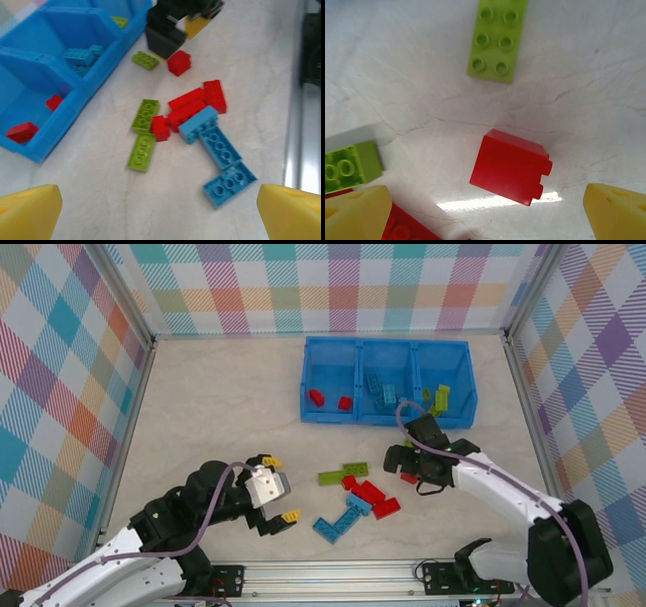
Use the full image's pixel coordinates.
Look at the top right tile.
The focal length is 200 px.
Question: How far to go forward till I'm level with the green brick near column 350, row 165? A rough figure will do. Reply in plain English.
Answer: The green brick near column 350, row 165 is 5 cm ahead.

Question: How far do I need to slide sideways to line up with the green brick near column 350, row 165? A rough figure will do. Reply in plain English.
Answer: Roughly 10 cm left.

Question: Is the red brick near column 510, row 167 still farther away than 4.6 cm along the line the tool tip is pointing?
Answer: no

